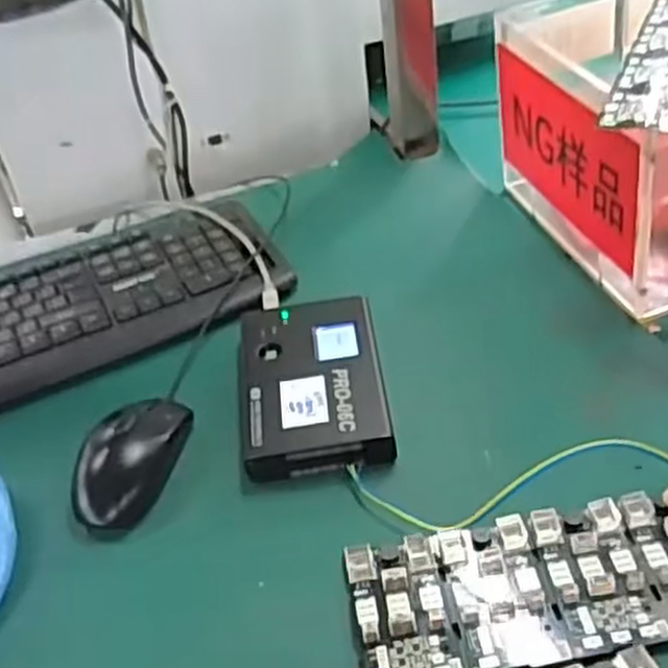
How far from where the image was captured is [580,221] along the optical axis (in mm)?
694

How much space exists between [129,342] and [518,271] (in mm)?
307

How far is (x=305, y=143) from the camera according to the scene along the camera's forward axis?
101.3 centimetres

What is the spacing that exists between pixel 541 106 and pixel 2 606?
55.2 cm

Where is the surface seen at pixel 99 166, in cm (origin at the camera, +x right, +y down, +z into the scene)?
(-24.8, -17.4, 94.8)

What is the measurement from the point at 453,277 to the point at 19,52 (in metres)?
0.483

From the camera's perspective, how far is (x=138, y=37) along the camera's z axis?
748 mm

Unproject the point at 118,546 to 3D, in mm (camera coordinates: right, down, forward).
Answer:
(-136, 136, 530)

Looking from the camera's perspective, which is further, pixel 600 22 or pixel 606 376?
pixel 600 22

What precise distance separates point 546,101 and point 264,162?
0.393 metres

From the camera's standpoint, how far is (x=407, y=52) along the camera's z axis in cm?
80.4

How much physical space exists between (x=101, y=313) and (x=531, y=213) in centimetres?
40.0

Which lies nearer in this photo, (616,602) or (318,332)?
(616,602)

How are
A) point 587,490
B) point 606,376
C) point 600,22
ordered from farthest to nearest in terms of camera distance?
point 600,22 → point 606,376 → point 587,490

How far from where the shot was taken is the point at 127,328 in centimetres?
67.6

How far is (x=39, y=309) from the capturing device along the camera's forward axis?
69.8 centimetres

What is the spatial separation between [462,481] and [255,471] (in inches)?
5.40

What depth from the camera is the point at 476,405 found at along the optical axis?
0.581 m

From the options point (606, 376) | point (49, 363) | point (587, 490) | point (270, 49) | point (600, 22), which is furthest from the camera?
point (270, 49)

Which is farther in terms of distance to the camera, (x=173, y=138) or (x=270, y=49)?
(x=270, y=49)

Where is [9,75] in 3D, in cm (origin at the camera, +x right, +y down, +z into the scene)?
(-30.7, -24.1, 86.3)

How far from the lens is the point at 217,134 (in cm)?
97.3

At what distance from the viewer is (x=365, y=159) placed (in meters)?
0.851
